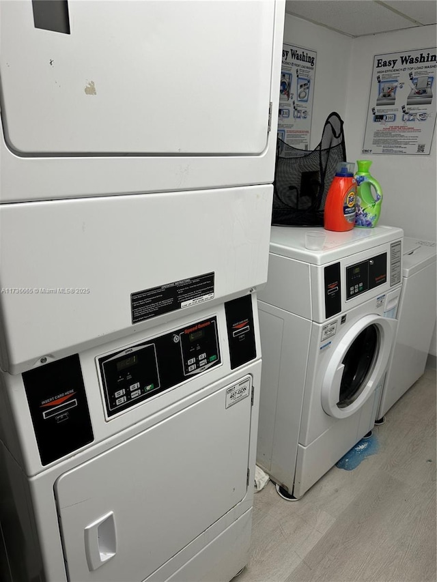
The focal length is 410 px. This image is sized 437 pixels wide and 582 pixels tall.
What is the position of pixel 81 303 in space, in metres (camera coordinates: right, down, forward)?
(-0.28, 0.02, 0.83)

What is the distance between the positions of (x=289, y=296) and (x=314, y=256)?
0.20m

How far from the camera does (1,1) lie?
61 centimetres

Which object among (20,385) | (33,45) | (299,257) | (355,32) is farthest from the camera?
(355,32)

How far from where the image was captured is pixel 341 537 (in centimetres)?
171

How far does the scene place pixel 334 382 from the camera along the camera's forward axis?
167cm

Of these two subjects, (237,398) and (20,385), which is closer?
(20,385)

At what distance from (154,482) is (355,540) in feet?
3.55

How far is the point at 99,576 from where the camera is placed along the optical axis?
3.41 feet

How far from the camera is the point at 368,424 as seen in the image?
2195mm

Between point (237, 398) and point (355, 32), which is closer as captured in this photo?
point (237, 398)

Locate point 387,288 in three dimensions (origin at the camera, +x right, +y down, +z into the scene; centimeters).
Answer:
(77, -1, 189)

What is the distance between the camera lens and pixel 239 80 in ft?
3.11

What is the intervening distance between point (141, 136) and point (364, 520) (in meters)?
1.81

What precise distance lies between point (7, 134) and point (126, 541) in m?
1.00

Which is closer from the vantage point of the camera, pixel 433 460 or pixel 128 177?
pixel 128 177

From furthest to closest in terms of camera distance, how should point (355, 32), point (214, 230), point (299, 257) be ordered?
point (355, 32) > point (299, 257) > point (214, 230)

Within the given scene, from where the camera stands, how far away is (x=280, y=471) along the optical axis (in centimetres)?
190

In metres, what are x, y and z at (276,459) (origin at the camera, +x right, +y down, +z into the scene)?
(0.27, 0.78, 1.90)

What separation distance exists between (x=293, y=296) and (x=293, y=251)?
176 mm

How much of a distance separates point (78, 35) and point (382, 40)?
2383mm

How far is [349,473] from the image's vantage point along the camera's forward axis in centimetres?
204

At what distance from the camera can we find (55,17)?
0.67 meters
